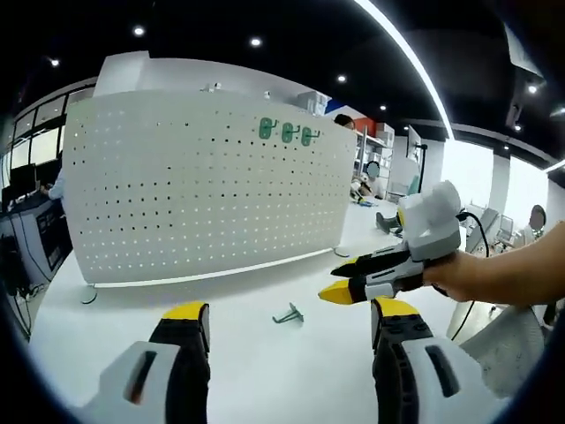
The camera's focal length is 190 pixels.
### Which sits further from the lens, the point at (436, 241) or the point at (216, 151)? Reply in plain English.
Comparing the point at (216, 151) with the point at (436, 241), the object at greater depth is the point at (216, 151).

### Estimate how far from the lens the point at (290, 338) is. Round it. Reply in plain English.
From the lens, the point at (290, 338) is about 25 cm away.

### Farther one, the point at (371, 207) or the point at (312, 270)? Reply in plain English.
Ranking the point at (371, 207) and the point at (312, 270) by depth, the farther comes out as the point at (371, 207).

### distance from the point at (312, 270) to the point at (371, 207)? Round it. Reply in plain English.
Measured in 3D, the distance from the point at (312, 270) to the point at (371, 207) is 112 cm.

